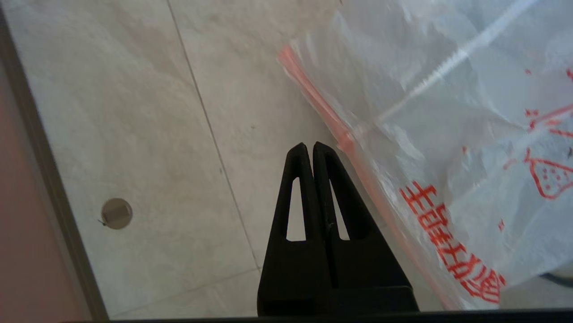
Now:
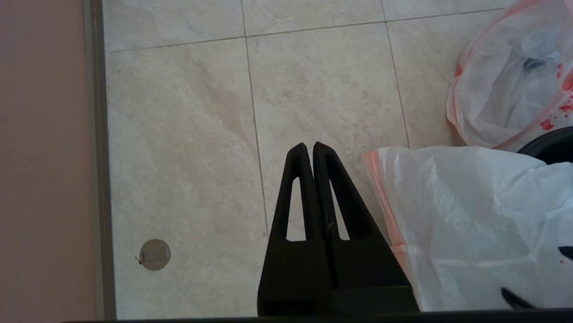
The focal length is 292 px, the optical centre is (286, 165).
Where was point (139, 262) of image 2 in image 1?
[103, 224]
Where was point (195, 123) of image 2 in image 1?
[123, 71]
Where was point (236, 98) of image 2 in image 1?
[160, 35]
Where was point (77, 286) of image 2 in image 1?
[40, 256]
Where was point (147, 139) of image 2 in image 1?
[78, 98]
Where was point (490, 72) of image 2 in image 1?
out of view
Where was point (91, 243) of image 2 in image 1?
[47, 213]
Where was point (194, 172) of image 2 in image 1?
[135, 122]
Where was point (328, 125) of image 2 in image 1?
[265, 43]
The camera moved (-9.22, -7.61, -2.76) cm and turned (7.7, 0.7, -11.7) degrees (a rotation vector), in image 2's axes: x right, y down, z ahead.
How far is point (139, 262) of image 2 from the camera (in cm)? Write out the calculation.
Same point in image 1: (103, 224)
Lens distortion: small
Corrected for the turn = (103, 224) rotated by (-7.7, -0.7, 11.7) degrees = (80, 226)
Disparity in x = 80 − 139 = -59 px
Pixels from centre = 80 − 286 = -206 px
Depth = (focal length × move right − pixels from centre × move ahead) ÷ disparity = (292 × (-9.22) − (-206) × (-2.76)) ÷ (-59) = (-2692.24 − 568.56) ÷ (-59) = -3260.8 ÷ (-59) = 55.3 cm
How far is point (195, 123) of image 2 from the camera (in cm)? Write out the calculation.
Same point in image 1: (123, 71)
Lens distortion: small
Corrected for the turn = (123, 71) rotated by (-7.7, -0.7, 11.7) degrees = (143, 82)
Disparity in x = 143 − 195 = -52 px
Pixels from centre = 143 − 286 = -143 px
Depth = (focal length × move right − pixels from centre × move ahead) ÷ disparity = (292 × (-9.22) − (-143) × (-2.76)) ÷ (-52) = (-2692.24 − 394.68) ÷ (-52) = -3086.92 ÷ (-52) = 59.4 cm
